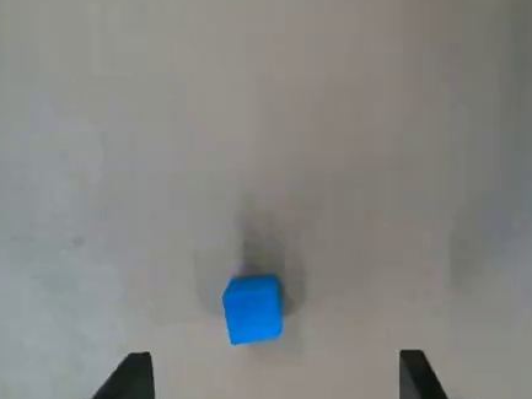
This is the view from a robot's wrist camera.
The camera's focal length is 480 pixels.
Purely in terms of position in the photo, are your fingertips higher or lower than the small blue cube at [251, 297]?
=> Lower
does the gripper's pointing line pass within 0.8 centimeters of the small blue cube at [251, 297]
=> No
